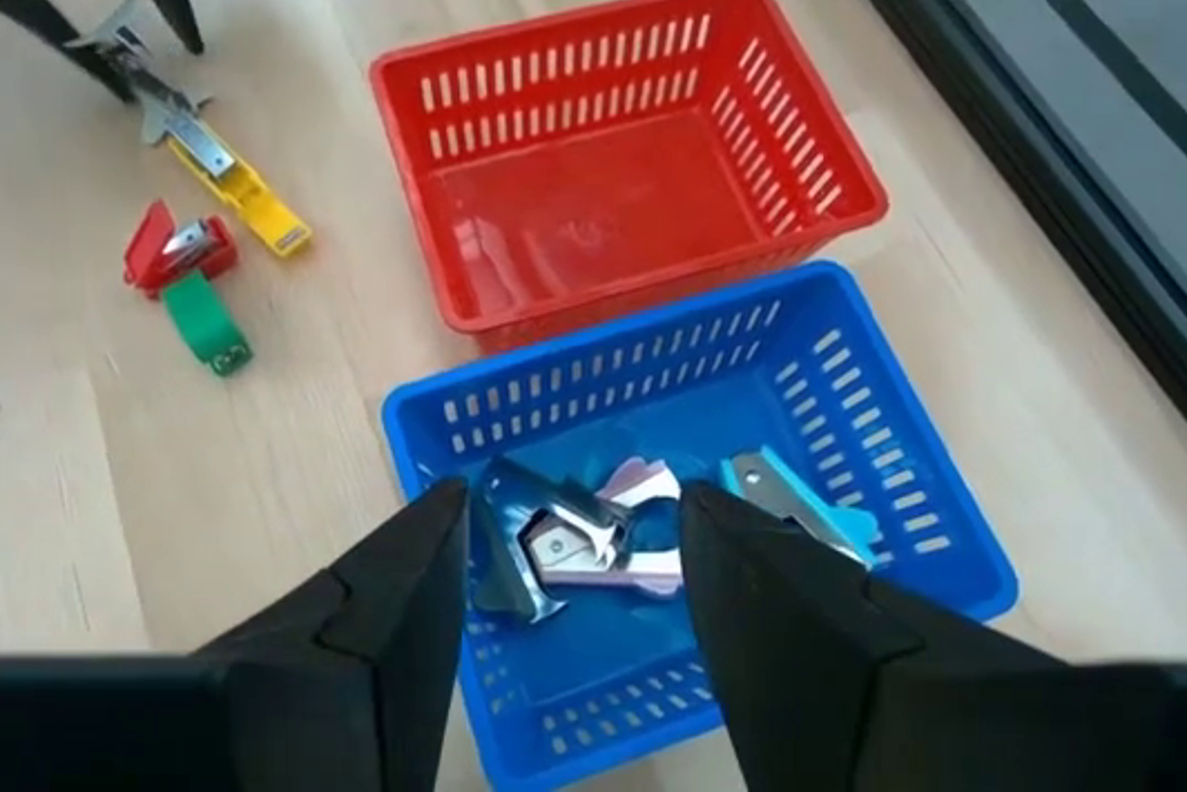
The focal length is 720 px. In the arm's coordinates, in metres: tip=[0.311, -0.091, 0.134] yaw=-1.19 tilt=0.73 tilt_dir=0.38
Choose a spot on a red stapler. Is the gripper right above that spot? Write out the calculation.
Red stapler: at (172, 244)
Where the gripper would land: (545, 592)
Offset right in the picture ≈ -0.138 m
Offset up in the picture ≈ 0.125 m
Picture right, in the arm's axes = (cos(yaw), sin(yaw)) = (cos(-1.19), sin(-1.19)) = (0.372, -0.928)
Picture up, in the arm's axes = (-sin(yaw), cos(yaw)) = (0.928, 0.372)
Move = offset right * picture right + offset up * picture up = -0.138 * (0.372, -0.928) + 0.125 * (0.928, 0.372) = (0.065, 0.175) m
New position = tip + move = (0.311, -0.091) + (0.065, 0.175) = (0.376, 0.084) m
Distance to move = sqrt(0.065^2 + 0.175^2) = 0.187 m
Lined up (within 0.02 m)? 0.187 >= 0.02, so no
